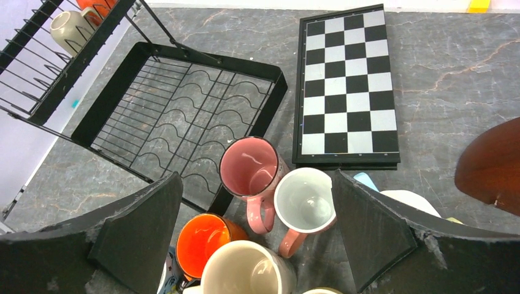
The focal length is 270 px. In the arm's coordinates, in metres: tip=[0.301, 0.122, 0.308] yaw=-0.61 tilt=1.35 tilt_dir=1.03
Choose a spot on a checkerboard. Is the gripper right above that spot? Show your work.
Checkerboard: pixel (345, 130)
Going straight down, the gripper lands at: (307, 229)
Gap right in the image ≈ 0.064 m
Gap up in the image ≈ 0.158 m
Image right, in the arm's axes = (cos(yaw), sin(yaw)) = (cos(-0.61), sin(-0.61)) = (0.820, -0.573)
Image up, in the arm's axes = (-sin(yaw), cos(yaw)) = (0.573, 0.820)
Move = gap right × image right + gap up × image up = 0.064 × (0.820, -0.573) + 0.158 × (0.573, 0.820) = (0.143, 0.093) m
Goal = tip + move = (0.301, 0.122) + (0.143, 0.093) = (0.444, 0.215) m
Length of the move = √(0.143² + 0.093²) = 0.171 m
Lined up (within 0.02 m)? 0.171 ≥ 0.02, so no
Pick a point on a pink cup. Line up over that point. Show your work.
Pink cup: pixel (253, 166)
Going straight down, the gripper lands at: (307, 229)
Gap right in the image ≈ -0.084 m
Gap up in the image ≈ 0.107 m
Image right, in the arm's axes = (cos(yaw), sin(yaw)) = (cos(-0.61), sin(-0.61)) = (0.820, -0.573)
Image up, in the arm's axes = (-sin(yaw), cos(yaw)) = (0.573, 0.820)
Move = gap right × image right + gap up × image up = -0.084 × (0.820, -0.573) + 0.107 × (0.573, 0.820) = (-0.008, 0.136) m
Goal = tip + move = (0.301, 0.122) + (-0.008, 0.136) = (0.293, 0.258) m
Length of the move = √((-0.008)² + 0.136²) = 0.136 m
Lined up before the move (within 0.02 m)? 0.136 ≥ 0.02, so no
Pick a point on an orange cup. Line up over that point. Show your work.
Orange cup: pixel (210, 231)
Going straight down, the gripper lands at: (307, 229)
Gap right in the image ≈ -0.156 m
Gap up in the image ≈ 0.013 m
Image right, in the arm's axes = (cos(yaw), sin(yaw)) = (cos(-0.61), sin(-0.61)) = (0.820, -0.573)
Image up, in the arm's axes = (-sin(yaw), cos(yaw)) = (0.573, 0.820)
Move = gap right × image right + gap up × image up = -0.156 × (0.820, -0.573) + 0.013 × (0.573, 0.820) = (-0.120, 0.100) m
Goal = tip + move = (0.301, 0.122) + (-0.120, 0.100) = (0.181, 0.222) m
Length of the move = √((-0.120)² + 0.100²) = 0.156 m
Lined up before the move (within 0.02 m)? 0.156 ≥ 0.02, so no
